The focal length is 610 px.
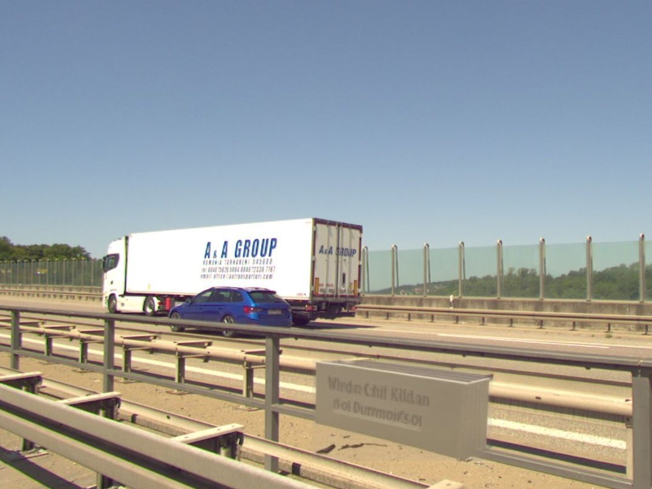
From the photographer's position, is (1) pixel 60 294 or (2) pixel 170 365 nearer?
(2) pixel 170 365

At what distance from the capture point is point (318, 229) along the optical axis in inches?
853

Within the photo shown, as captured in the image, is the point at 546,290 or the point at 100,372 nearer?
the point at 100,372

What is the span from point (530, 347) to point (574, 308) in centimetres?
801

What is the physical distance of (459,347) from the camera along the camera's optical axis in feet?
51.3

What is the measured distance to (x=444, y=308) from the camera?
90.2 feet

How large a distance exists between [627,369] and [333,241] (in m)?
11.7

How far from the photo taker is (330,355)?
13.2 meters

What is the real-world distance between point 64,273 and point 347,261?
45475 mm

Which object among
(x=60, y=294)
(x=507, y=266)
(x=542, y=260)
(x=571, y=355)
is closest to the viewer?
(x=571, y=355)

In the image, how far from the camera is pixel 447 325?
2550 centimetres

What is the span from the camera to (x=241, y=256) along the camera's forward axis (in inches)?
975

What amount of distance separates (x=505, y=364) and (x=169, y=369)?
638 centimetres

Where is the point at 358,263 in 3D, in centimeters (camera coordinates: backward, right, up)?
(-2027, 109, -61)

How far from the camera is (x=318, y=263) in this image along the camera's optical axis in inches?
847

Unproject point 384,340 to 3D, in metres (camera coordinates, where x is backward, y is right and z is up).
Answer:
(-17.83, 1.76, -2.78)

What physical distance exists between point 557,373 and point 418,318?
17949 millimetres

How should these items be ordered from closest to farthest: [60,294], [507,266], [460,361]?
[460,361] → [507,266] → [60,294]

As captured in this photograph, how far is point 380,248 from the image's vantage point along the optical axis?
68.7 ft

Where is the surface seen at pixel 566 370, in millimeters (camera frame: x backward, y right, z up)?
(-10890, 4482, -2282)

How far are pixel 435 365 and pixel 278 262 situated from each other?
12.2 meters

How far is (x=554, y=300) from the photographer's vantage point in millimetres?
23767

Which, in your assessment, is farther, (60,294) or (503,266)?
(60,294)
